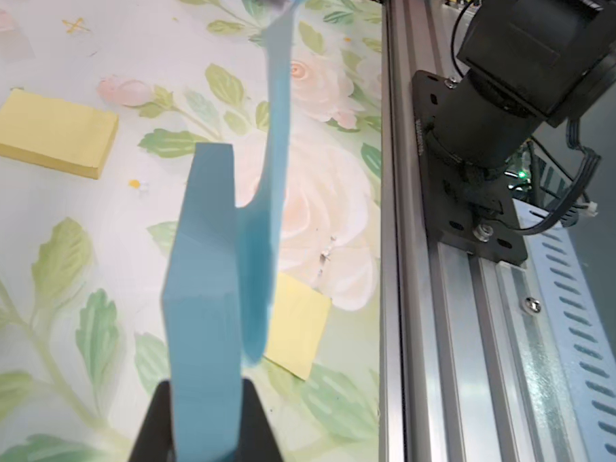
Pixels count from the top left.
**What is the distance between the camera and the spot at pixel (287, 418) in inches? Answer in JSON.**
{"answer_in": 9.8}

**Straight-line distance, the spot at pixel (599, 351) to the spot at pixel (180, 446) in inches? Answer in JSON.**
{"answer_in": 13.8}

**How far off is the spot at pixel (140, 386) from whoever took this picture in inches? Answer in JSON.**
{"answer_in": 8.9}

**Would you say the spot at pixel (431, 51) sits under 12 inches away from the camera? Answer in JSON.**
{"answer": false}

